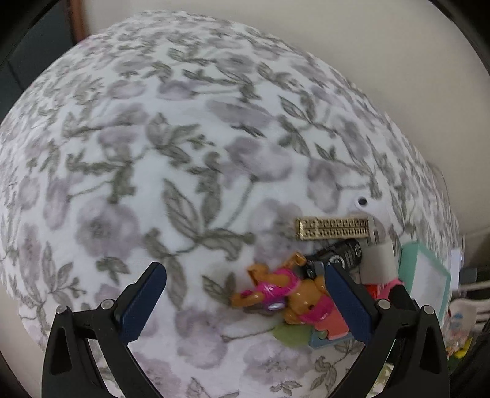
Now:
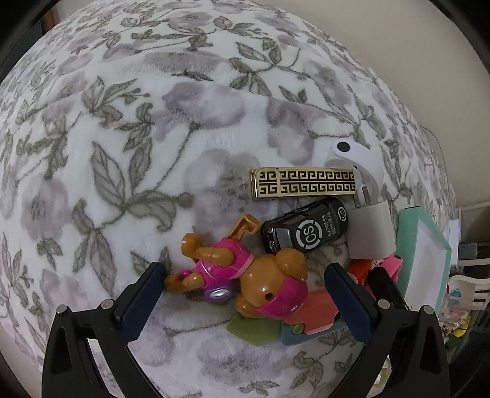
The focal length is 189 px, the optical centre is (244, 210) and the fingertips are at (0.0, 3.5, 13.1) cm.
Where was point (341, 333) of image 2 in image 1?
[352, 343]
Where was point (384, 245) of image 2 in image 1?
[386, 272]
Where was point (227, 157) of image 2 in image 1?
[279, 206]
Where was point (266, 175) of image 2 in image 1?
[308, 222]
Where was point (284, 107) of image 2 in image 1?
[320, 166]
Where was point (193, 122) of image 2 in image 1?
[253, 174]
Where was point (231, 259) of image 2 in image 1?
[288, 282]
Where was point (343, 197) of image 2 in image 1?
[359, 238]
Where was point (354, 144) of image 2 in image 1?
[370, 198]
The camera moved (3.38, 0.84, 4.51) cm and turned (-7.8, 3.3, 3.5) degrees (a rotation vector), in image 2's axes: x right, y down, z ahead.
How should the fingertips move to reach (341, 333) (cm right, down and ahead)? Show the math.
In image 1: (352, 343)
Lens distortion: too large to triangulate
Depth: about 13.6 cm
Right of the camera: about 9.5 cm
Down from the camera: about 11.9 cm
From the fingertips = (right, down, depth) - fingertips = (9.5, 11.9, 13.6) - (0.0, 3.5, 13.1) = (9.5, 8.4, 0.5) cm
Between the fingers? no
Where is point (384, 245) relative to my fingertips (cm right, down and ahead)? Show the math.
In image 1: (386, 272)
Lens distortion: too large to triangulate
Depth: about 11.1 cm
Right of the camera: about 10.5 cm
Down from the camera: about 2.6 cm
From the fingertips = (right, down, depth) - fingertips = (10.5, 2.6, 11.1) - (0.0, 3.5, 13.1) = (10.5, -0.9, -2.0) cm
Between the fingers? no
